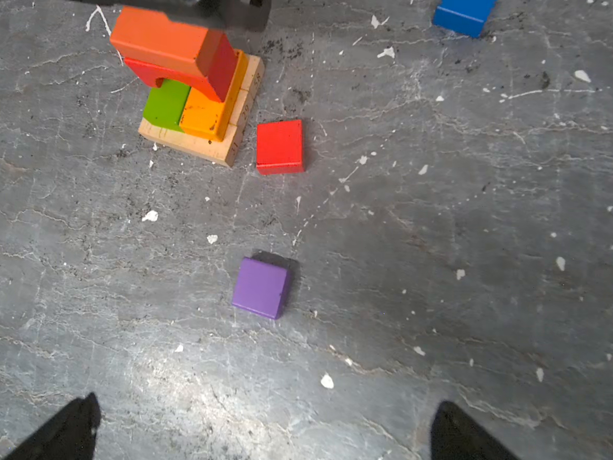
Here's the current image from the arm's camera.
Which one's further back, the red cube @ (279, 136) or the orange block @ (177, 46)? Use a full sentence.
Of the pair the red cube @ (279, 136) and the orange block @ (177, 46), the one farther out is the red cube.
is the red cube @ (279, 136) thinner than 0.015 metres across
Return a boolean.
False
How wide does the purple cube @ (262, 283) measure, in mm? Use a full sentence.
To grasp the purple cube @ (262, 283), the gripper must open about 30 millimetres.
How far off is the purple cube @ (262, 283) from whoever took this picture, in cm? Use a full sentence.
The camera sees the purple cube @ (262, 283) at a depth of 21.7 centimetres.
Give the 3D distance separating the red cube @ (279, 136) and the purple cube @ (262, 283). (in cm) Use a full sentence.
As the crow flies, the red cube @ (279, 136) to the purple cube @ (262, 283) is 8.9 centimetres.
